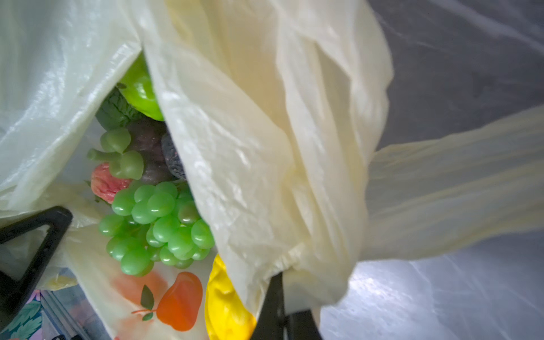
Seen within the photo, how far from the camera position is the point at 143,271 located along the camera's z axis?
15.8cm

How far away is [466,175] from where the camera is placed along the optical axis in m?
0.10

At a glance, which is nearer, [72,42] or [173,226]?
[72,42]

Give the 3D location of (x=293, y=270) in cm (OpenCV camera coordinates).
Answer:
(0.4, 4.4, 8.3)

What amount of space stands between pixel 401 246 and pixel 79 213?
27.6cm

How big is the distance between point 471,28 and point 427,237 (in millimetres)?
106

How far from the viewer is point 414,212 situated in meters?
0.11

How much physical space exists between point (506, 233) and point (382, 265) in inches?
2.48

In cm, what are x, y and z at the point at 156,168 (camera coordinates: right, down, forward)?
(-11.2, 0.3, 16.5)

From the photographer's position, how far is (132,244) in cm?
16.0

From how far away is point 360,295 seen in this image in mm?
130

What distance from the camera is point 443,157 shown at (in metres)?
0.10

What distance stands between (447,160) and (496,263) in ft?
0.18

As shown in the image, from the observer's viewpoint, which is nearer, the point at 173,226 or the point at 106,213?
the point at 173,226

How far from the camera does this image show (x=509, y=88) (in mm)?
92

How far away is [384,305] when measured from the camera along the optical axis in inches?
4.88

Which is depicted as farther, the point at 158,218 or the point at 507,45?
the point at 158,218

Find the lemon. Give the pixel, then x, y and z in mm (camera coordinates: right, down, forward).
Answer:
(227,309), at (-32, 76, 106)
